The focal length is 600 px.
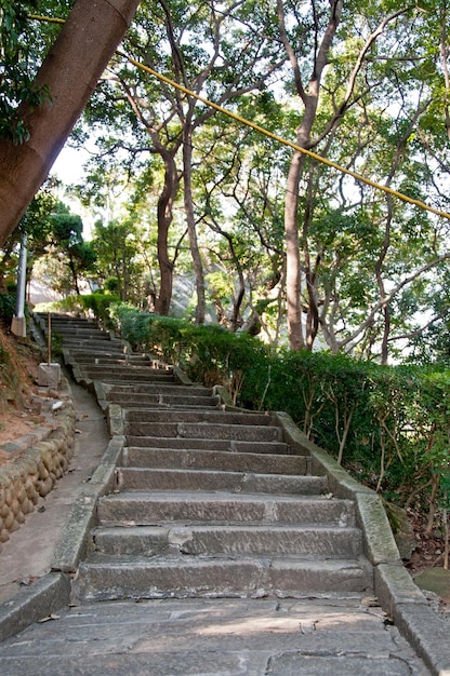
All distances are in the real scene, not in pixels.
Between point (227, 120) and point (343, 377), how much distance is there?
12396 mm

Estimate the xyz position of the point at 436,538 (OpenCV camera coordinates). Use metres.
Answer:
(2.11, 2.00, 6.00)

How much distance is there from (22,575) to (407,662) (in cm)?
244

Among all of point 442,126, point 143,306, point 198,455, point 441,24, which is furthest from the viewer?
point 143,306

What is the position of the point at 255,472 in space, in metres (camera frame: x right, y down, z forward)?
(0.33, 1.46, 6.51)

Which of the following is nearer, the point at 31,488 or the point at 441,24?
the point at 31,488

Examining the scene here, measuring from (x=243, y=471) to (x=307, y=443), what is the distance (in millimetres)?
851

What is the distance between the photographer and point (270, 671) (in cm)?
271

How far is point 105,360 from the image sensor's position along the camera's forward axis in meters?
13.8

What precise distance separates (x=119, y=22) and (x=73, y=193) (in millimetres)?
14790

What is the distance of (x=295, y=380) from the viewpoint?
25.7 feet

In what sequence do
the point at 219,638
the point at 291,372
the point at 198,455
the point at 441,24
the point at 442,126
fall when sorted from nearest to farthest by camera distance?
1. the point at 219,638
2. the point at 198,455
3. the point at 291,372
4. the point at 441,24
5. the point at 442,126

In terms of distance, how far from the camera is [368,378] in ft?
20.5

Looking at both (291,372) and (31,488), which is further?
(291,372)

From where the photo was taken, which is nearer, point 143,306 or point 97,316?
point 97,316

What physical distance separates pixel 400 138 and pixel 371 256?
355 cm

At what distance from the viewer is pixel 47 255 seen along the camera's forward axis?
2783cm

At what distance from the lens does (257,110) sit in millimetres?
15414

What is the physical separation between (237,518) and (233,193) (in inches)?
572

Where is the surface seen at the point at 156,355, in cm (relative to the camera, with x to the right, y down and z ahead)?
(-173, 45, 1516)

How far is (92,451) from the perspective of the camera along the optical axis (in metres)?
7.18

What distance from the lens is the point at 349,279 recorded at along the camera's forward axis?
18000 mm

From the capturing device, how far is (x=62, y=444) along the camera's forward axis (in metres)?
6.43
